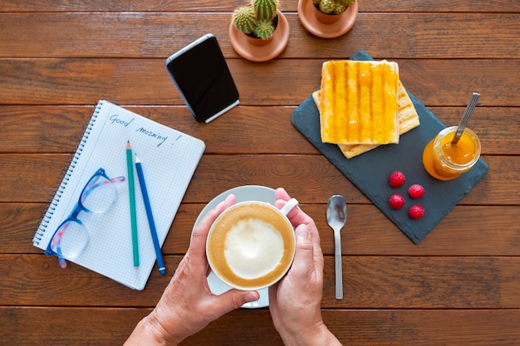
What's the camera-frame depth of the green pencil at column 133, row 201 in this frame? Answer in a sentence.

It's 858 mm away.

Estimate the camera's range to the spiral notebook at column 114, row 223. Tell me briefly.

862 mm from the camera.

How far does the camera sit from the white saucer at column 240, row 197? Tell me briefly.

Around 833 mm.

